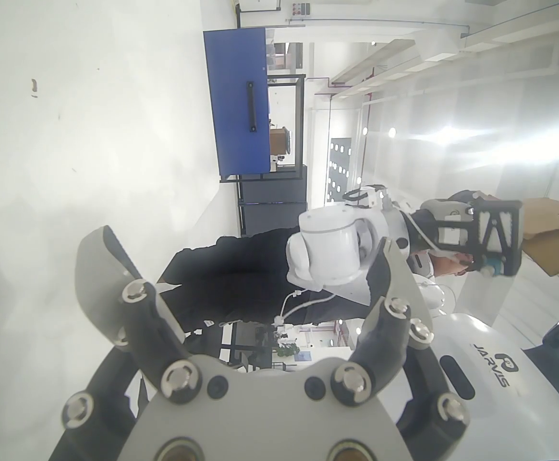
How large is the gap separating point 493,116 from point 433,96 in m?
1.421

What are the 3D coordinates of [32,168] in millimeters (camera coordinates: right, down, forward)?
(-152, -38, 125)

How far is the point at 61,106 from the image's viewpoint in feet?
0.475

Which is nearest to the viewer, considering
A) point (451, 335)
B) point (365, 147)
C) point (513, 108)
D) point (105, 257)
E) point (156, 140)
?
point (105, 257)

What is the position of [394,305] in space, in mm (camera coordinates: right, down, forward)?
(41, 27, 84)

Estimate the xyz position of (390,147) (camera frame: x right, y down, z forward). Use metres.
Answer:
(2.979, -2.247, 6.223)

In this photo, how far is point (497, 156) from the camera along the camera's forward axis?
12.987 ft

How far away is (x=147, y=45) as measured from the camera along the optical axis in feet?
0.870

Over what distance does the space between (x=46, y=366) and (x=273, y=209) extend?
14.985ft

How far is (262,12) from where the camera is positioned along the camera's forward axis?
4.565 m

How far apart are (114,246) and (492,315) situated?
18.107 feet

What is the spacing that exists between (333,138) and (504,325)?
5969 millimetres

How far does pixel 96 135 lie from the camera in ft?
0.595

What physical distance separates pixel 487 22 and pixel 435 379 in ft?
22.050

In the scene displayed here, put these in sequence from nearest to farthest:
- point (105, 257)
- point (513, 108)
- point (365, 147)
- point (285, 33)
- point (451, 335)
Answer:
1. point (105, 257)
2. point (451, 335)
3. point (513, 108)
4. point (285, 33)
5. point (365, 147)

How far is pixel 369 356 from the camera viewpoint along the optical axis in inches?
2.74

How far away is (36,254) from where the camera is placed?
12.7cm

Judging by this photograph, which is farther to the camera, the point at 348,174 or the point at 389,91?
the point at 348,174

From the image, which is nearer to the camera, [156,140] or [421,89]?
[156,140]

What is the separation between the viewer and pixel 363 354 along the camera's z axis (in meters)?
0.071

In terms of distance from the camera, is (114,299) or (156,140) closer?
(114,299)

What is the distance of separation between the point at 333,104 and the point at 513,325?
662.7cm

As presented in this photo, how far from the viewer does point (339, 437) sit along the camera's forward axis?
0.165 ft
